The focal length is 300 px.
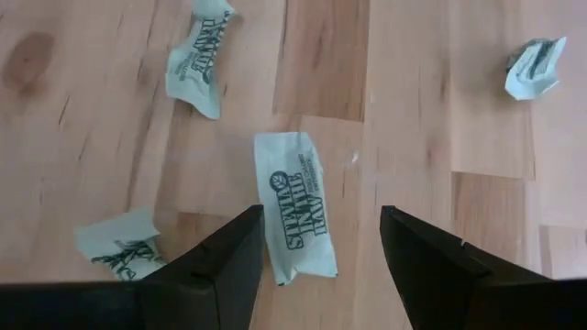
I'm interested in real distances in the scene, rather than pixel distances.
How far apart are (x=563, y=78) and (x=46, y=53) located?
0.260 meters

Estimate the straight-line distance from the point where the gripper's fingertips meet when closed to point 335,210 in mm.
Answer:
25

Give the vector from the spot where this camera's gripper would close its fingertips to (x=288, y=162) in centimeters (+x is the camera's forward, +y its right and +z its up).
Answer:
(2.1, -1.5, 2.0)

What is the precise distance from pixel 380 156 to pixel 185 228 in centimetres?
9.3

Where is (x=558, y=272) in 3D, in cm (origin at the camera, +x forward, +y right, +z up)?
(13.7, 12.1, -5.0)

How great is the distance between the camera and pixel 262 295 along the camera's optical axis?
0.123m

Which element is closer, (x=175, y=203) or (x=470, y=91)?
(x=175, y=203)

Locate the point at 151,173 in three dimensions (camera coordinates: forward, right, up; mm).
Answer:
(128, -64, -3)

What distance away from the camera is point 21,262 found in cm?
11.7

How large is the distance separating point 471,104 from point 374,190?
70mm

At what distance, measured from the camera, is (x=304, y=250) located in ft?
0.413

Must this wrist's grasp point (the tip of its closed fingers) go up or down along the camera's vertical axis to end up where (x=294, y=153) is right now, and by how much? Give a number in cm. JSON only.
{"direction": "up", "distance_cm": 2.4}

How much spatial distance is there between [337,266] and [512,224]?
0.087 metres

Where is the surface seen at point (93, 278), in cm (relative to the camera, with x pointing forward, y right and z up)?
(11.8, -8.2, -4.5)

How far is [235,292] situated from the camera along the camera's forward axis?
7.2cm

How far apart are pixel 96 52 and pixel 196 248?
119 millimetres

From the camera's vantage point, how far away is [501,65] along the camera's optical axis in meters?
0.157

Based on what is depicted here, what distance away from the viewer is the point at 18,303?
35 millimetres

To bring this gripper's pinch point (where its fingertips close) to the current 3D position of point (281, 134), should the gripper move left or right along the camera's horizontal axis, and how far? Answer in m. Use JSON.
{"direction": "left", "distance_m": 0.018}

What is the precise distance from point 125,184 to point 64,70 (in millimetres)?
61

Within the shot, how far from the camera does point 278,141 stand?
0.131 metres

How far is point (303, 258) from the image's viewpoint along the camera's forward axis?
12.5 centimetres

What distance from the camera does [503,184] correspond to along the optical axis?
143mm

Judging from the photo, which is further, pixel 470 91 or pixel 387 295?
pixel 470 91
